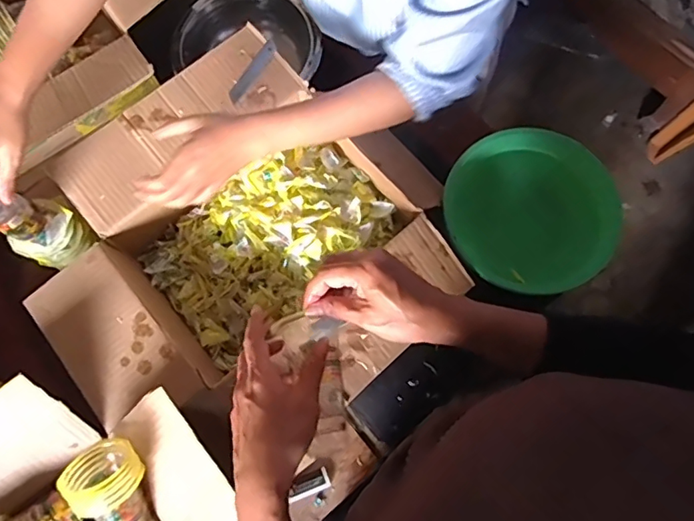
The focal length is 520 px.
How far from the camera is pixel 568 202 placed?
736 millimetres

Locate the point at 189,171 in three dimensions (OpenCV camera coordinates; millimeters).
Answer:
(-165, -92, 543)

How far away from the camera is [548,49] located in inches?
63.23

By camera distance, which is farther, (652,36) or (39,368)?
(652,36)

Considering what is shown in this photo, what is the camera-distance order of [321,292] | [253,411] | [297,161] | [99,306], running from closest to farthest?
[253,411], [321,292], [99,306], [297,161]

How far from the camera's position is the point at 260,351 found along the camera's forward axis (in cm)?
44.9

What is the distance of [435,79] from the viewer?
1.785 ft

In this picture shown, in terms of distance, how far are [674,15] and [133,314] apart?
4.586ft

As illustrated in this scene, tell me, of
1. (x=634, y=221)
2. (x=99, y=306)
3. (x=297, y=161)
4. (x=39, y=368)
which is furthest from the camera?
(x=634, y=221)

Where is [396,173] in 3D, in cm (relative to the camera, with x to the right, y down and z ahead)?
(6.6, -11.6, 69.0)

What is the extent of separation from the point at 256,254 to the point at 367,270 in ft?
1.02

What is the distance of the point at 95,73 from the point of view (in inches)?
27.36

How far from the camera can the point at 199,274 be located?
2.395 ft

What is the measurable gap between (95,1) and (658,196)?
152.1 centimetres

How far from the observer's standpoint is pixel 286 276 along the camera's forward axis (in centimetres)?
70.4

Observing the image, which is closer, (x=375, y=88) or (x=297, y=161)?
(x=375, y=88)

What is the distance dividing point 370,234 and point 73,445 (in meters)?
0.43

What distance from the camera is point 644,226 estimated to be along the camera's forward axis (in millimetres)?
1528

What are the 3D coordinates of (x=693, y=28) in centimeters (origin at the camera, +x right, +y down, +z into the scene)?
(83.7, -56.0, 125.3)

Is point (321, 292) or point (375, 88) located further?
point (375, 88)

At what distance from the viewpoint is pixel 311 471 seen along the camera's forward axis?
0.69 meters

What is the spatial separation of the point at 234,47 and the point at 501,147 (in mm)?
394

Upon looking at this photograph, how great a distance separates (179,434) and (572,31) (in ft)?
5.15
